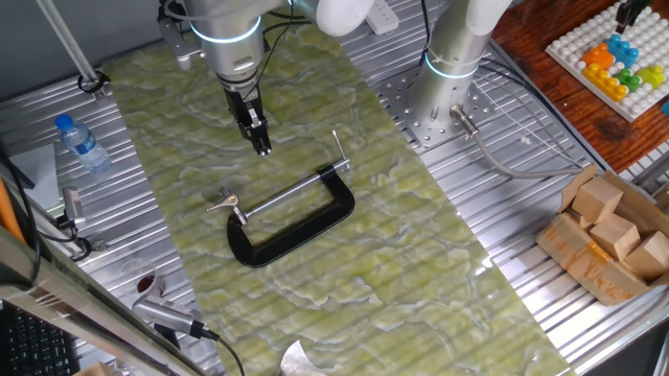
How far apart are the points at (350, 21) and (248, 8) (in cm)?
14.0
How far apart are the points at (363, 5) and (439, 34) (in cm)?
42.3
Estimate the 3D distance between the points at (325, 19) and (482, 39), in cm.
49.4
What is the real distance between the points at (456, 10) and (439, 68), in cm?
15.5
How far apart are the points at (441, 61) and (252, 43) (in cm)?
50.3
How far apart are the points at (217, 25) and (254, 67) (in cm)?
10.6
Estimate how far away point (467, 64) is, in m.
1.049
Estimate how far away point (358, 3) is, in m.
0.634
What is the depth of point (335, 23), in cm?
63.3
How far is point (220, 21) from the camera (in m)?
0.644
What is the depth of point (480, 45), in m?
1.010
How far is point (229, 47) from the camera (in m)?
0.690
